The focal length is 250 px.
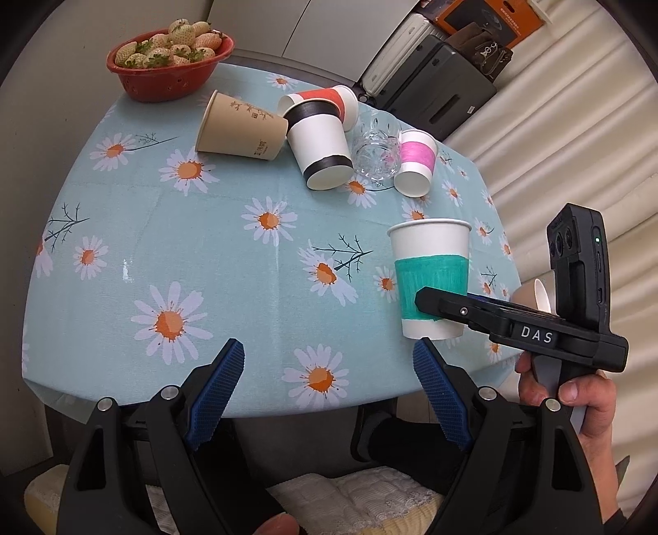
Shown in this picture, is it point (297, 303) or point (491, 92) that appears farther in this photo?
point (491, 92)

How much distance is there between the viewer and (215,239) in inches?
8.24

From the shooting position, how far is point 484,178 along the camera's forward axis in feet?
3.30

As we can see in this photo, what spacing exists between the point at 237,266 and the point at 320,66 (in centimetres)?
157.4

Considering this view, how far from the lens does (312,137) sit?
23.8 centimetres

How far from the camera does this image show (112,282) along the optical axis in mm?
153

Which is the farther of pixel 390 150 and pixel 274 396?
pixel 390 150

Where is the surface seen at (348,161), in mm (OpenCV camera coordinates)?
(19, -120, 249)

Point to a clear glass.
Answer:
(376, 151)

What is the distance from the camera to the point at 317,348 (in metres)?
0.22

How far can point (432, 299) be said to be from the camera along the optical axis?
171 millimetres

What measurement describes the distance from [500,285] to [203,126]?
0.53 meters

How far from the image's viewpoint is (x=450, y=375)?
0.282 feet

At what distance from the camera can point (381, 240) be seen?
29.9 cm

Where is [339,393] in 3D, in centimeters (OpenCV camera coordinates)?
(0.8, 10.5, 21.0)

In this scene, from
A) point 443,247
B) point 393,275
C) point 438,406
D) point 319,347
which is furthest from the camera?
point 393,275

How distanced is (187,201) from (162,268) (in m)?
0.07

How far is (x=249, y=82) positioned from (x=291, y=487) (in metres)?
0.71
